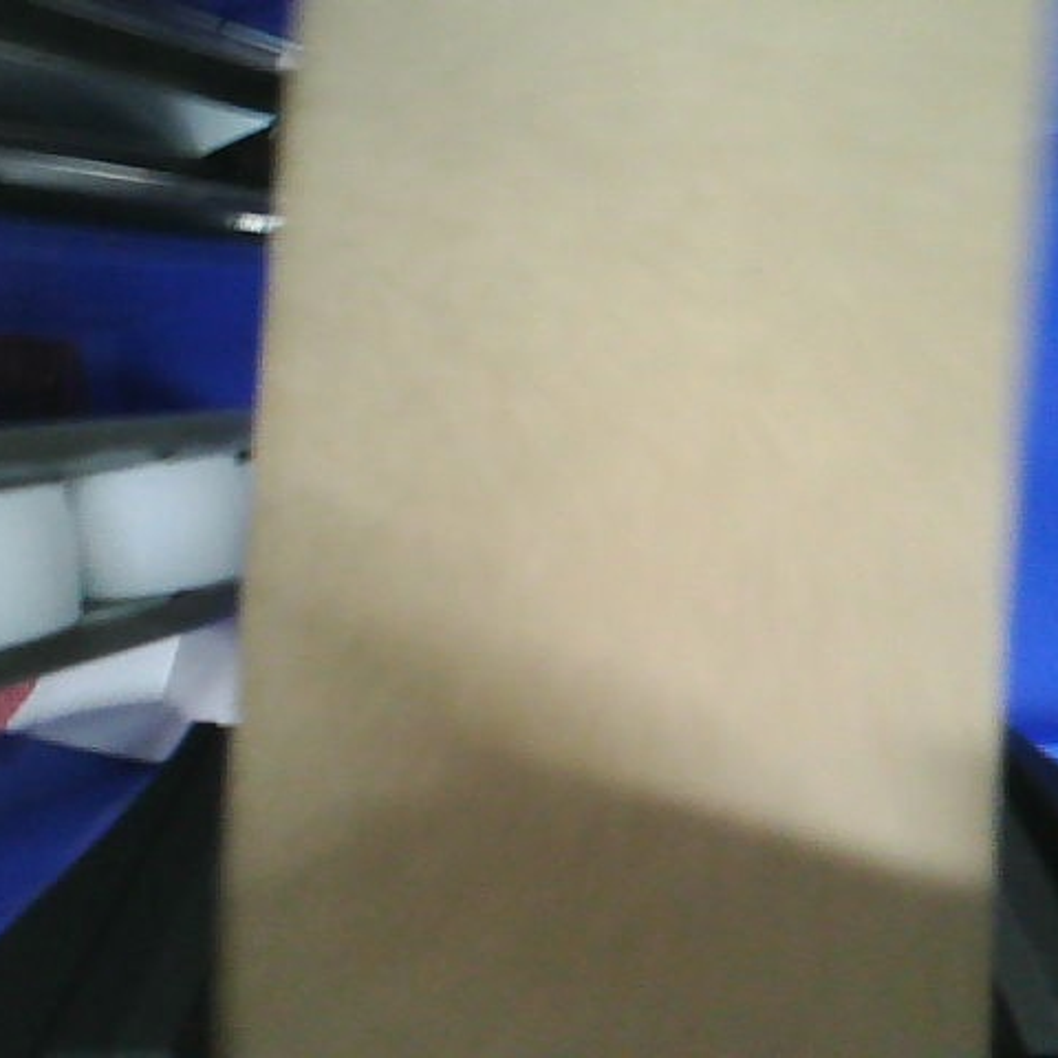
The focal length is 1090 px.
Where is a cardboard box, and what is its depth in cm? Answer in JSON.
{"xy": [631, 441], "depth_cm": 7.7}
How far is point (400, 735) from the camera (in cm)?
7.8
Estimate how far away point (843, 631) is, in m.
0.077
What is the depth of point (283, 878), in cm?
7.7
